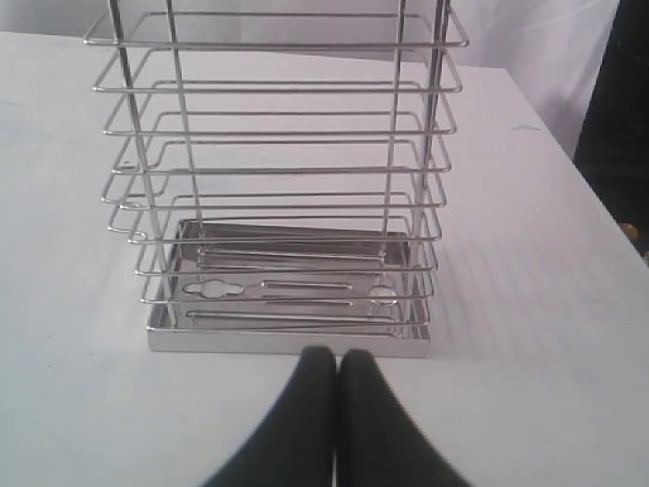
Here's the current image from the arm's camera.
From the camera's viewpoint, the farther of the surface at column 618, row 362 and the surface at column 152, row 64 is the surface at column 152, row 64.
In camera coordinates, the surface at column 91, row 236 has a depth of 404 mm.
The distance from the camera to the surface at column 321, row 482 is 69 mm.
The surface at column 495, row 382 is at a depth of 335 mm.
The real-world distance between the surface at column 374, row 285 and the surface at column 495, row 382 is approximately 95 mm.
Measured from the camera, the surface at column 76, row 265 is 382 mm away.
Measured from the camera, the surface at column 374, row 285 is 391 mm away.
